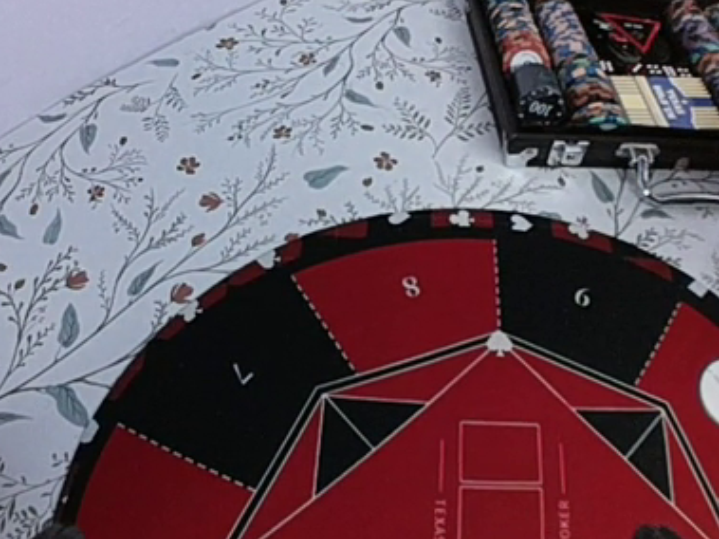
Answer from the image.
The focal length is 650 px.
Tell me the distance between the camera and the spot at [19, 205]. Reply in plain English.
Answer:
Seen from the camera, the spot at [19, 205] lies at a depth of 42.6 cm.
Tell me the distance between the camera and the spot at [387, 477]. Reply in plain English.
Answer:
Seen from the camera, the spot at [387, 477] lies at a depth of 33.1 cm.
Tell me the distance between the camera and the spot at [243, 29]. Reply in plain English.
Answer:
Seen from the camera, the spot at [243, 29] lies at a depth of 54.4 cm.
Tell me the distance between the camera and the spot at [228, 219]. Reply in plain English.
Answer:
Seen from the camera, the spot at [228, 219] lies at a depth of 42.5 cm.
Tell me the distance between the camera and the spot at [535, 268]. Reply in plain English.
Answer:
Seen from the camera, the spot at [535, 268] lies at a depth of 40.7 cm.
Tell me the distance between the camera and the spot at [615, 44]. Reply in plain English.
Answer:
Seen from the camera, the spot at [615, 44] lies at a depth of 52.3 cm.
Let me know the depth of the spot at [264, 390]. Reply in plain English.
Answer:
The spot at [264, 390] has a depth from the camera of 35.7 cm.
